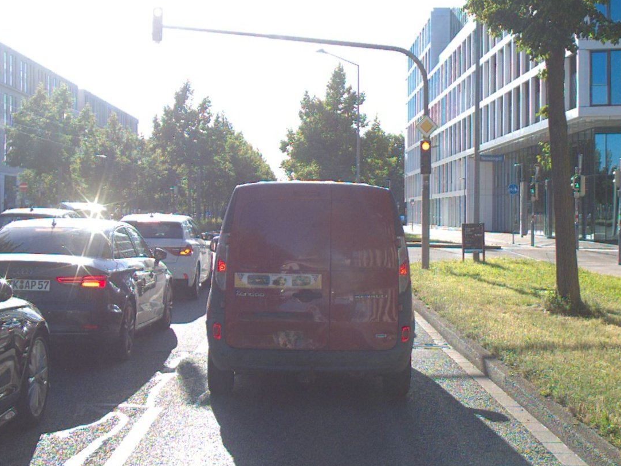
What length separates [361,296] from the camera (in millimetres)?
7480

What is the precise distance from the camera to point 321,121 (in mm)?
66654

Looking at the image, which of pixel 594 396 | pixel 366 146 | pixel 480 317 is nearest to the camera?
pixel 594 396

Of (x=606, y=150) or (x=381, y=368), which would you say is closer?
(x=381, y=368)

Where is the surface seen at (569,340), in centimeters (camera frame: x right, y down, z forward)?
(293, 115, 1043)

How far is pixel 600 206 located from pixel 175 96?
32.3 metres

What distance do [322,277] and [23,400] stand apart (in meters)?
2.46

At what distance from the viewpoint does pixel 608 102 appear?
4912 centimetres

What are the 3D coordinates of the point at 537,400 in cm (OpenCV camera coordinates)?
(183, 129, 745)

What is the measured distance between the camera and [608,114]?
4896 centimetres

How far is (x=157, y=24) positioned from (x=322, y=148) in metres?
43.7

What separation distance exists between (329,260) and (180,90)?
64030 mm

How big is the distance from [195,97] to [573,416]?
64.4 m

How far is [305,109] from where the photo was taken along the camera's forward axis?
69.0 metres

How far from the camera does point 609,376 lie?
8.02 metres

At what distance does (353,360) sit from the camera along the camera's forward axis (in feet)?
24.4

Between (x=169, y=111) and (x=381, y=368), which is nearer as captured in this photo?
(x=381, y=368)

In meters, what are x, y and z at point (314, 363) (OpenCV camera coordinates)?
(0.03, 0.98, 7.35)

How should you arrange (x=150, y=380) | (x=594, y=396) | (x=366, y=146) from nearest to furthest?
(x=594, y=396) → (x=150, y=380) → (x=366, y=146)

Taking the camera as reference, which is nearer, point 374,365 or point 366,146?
point 374,365

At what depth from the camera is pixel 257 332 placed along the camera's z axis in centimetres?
746

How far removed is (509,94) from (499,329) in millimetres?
58672

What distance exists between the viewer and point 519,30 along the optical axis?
13625 mm
